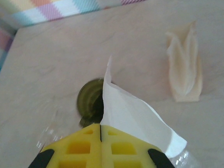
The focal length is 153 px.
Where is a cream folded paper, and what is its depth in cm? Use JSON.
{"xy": [185, 71], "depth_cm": 29.5}
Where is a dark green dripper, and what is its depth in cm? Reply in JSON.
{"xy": [90, 100], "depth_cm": 38.2}
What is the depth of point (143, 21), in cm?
47.6
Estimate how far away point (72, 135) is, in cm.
7.6
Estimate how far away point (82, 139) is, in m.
0.072
